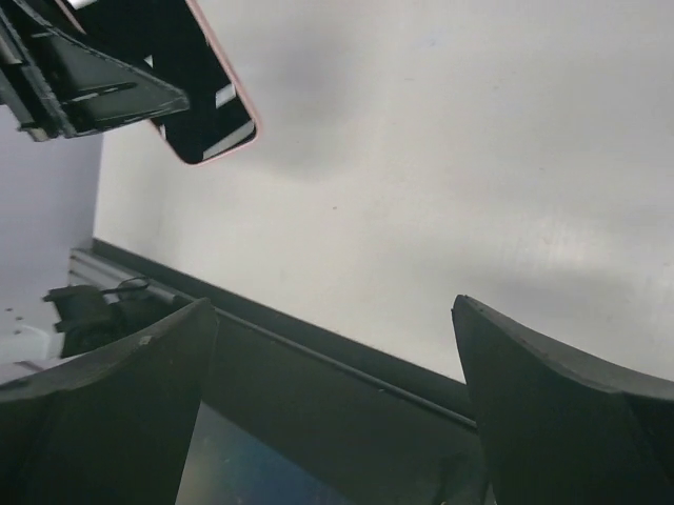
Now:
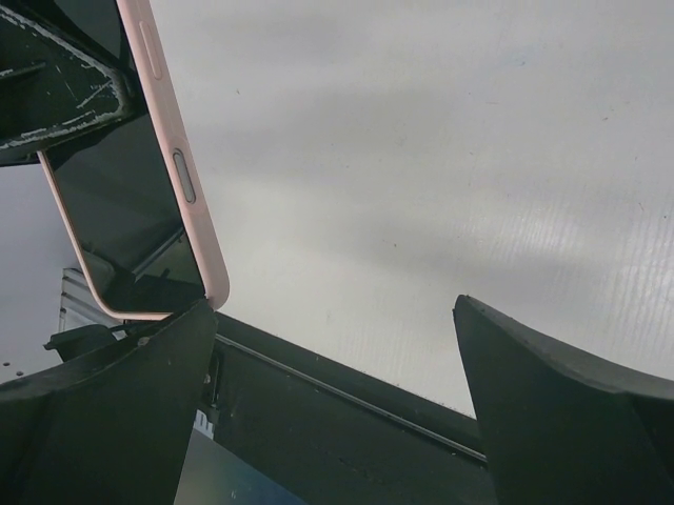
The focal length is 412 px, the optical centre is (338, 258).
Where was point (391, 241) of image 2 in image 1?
[332, 205]
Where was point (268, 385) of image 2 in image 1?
[234, 340]
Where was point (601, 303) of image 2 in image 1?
[496, 248]
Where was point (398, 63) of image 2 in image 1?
[338, 51]
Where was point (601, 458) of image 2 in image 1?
on the gripper
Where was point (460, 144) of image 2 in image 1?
[386, 117]
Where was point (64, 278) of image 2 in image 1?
[72, 257]
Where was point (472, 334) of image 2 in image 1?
on the gripper
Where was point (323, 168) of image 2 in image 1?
[280, 146]
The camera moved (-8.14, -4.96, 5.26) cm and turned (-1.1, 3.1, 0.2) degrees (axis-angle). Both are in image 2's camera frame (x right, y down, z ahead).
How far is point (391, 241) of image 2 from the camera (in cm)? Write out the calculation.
In image 1: (332, 205)
Lens distortion: small
With the camera's turn undone = (332, 205) rotated by (1.1, -3.1, -0.2) degrees = (309, 197)
Shift in x = 309 - 391 = -82 px
Pixels from centre = 309 - 338 = -29 px
Depth = (focal length · move right - pixels from centre · move ahead) / shift = (412 · (-8.14) - (-29) · 5.26) / (-82) = (-3353.68 - (-152.54)) / (-82) = -3201.14 / (-82) = 39.0 cm
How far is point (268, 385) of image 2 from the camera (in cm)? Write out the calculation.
In image 1: (234, 340)
Lens distortion: small
With the camera's turn undone = (234, 340) rotated by (1.1, -3.1, -0.2) degrees = (211, 333)
Shift in x = 211 - 268 = -57 px
Pixels from centre = 211 - 338 = -127 px
Depth = (focal length · move right - pixels from centre · move ahead) / shift = (412 · (-8.14) - (-127) · 5.26) / (-57) = (-3353.68 - (-668.02)) / (-57) = -2685.66 / (-57) = 47.1 cm
